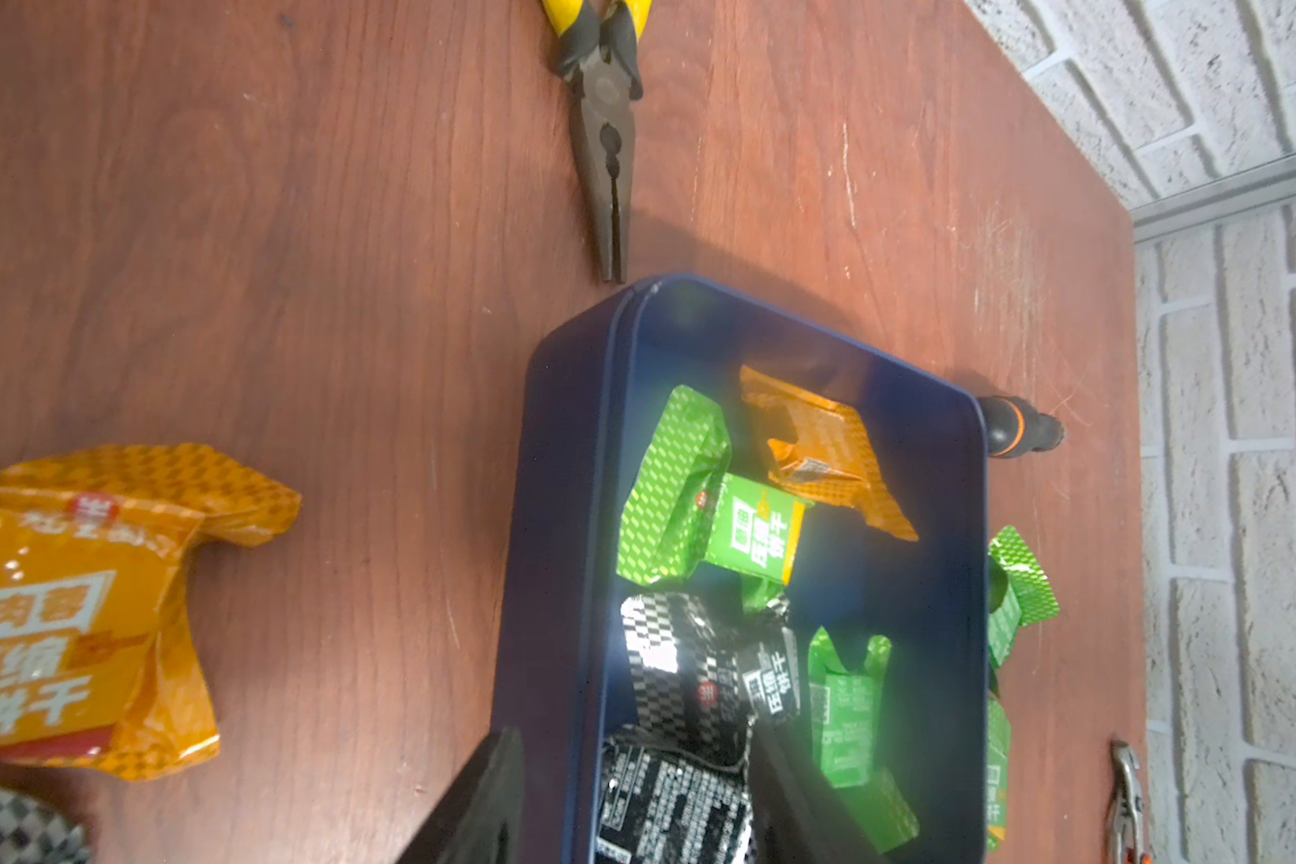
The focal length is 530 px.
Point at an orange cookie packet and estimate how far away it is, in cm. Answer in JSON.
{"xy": [44, 646], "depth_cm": 9.2}
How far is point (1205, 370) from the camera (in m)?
0.57
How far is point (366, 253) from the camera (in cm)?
15.0
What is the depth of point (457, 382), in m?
0.16
